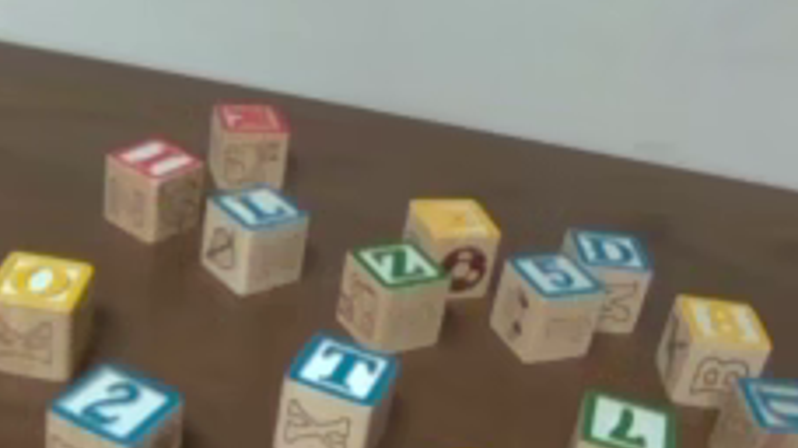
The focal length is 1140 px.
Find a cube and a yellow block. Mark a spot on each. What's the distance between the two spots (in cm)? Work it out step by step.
Cube: pixel (334, 404), depth ≈ 35.0 cm
Yellow block: pixel (40, 281), depth ≈ 37.7 cm
Offset in the image plane ≈ 10.5 cm
Depth offset = 37.7 - 35.0 = 2.7 cm
Total distance = √(offset in the image plane² + depth offset²) = √(10.5² + 2.7²) = 10.8 cm
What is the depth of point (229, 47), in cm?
61.0
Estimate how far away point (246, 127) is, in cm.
50.4
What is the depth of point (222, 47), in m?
0.611
